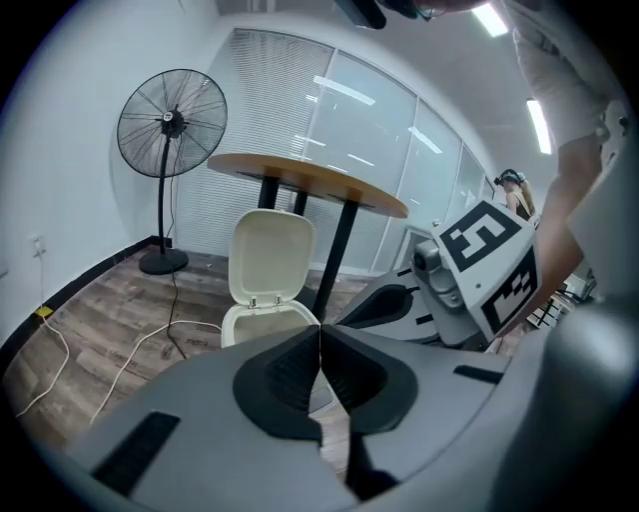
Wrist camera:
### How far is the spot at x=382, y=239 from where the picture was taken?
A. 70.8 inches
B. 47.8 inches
A. 70.8 inches

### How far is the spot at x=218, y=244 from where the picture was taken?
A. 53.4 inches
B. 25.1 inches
A. 53.4 inches

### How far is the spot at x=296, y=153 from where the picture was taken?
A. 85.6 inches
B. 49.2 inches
B. 49.2 inches

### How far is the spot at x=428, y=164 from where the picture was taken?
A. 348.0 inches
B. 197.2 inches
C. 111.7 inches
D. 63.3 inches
D. 63.3 inches

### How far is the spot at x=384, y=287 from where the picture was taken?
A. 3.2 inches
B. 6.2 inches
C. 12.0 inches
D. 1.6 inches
B. 6.2 inches

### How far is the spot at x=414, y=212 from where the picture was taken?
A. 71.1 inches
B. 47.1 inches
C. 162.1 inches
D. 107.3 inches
A. 71.1 inches

